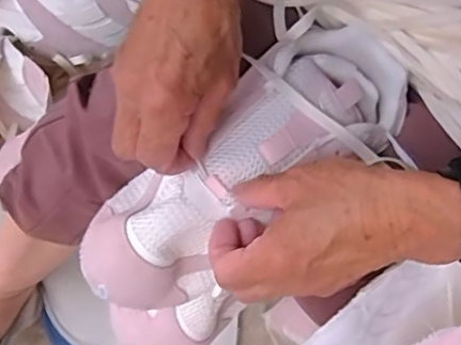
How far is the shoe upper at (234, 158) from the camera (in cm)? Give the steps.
Endpoints: (110, 303), (386, 47)
Real span ≈ 25.3 cm
Span in pixels = √((386 - 110)² + (303 - 47)²) = 376 px
Focal length ≈ 600 px
Distance from the camera = focal length · real span / span in pixels = 600 · 25.3 / 376 = 40.4 cm
